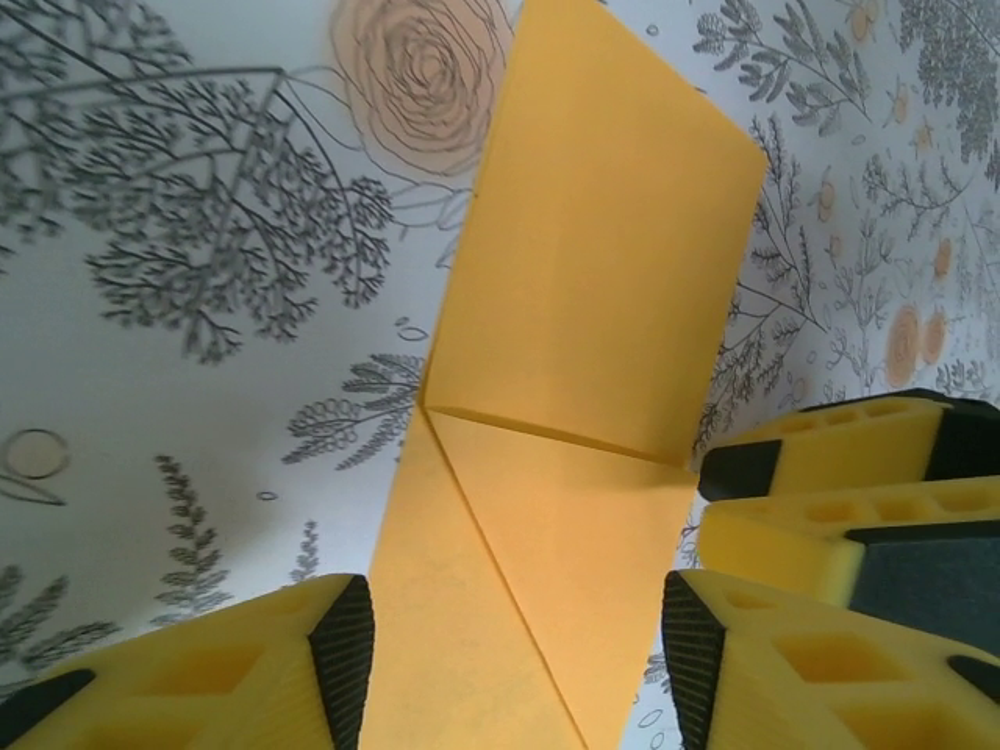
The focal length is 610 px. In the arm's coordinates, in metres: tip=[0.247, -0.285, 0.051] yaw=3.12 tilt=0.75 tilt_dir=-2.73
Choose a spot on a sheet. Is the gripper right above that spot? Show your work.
Sheet: at (592, 282)
Where the gripper would land: (395, 525)
Offset right in the picture ≈ 0.053 m
Offset up in the picture ≈ 0.047 m
Picture right, in the arm's axes = (cos(yaw), sin(yaw)) = (cos(3.12), sin(3.12)) = (-1.000, 0.022)
Picture up, in the arm's axes = (-sin(yaw), cos(yaw)) = (-0.022, -1.000)
Move = offset right × picture right + offset up × picture up = 0.053 × (-1.000, 0.022) + 0.047 × (-0.022, -1.000) = (-0.054, -0.046) m
Goal = tip + move = (0.247, -0.285) + (-0.054, -0.046) = (0.193, -0.331) m
Length of the move = √((-0.054)² + (-0.046)²) = 0.071 m
Lined up (within 0.02 m)? 0.071 ≥ 0.02, so no
